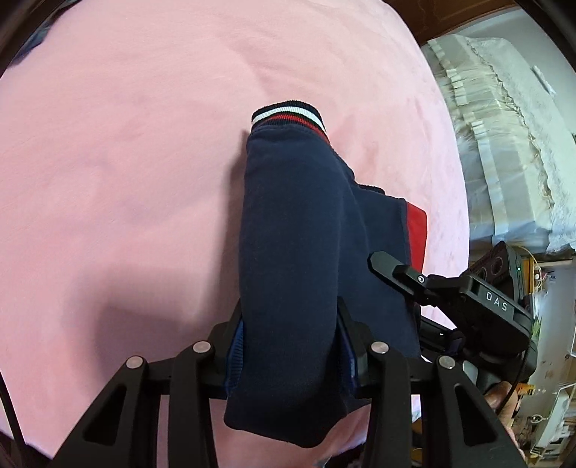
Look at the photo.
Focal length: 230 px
greater camera distance (the navy garment at (296, 231), the pink bed cover at (119, 141)): the pink bed cover
distance from camera to point (394, 173): 30.6cm
depth of point (175, 261): 16.1cm
point (244, 280) camera range: 10.8cm
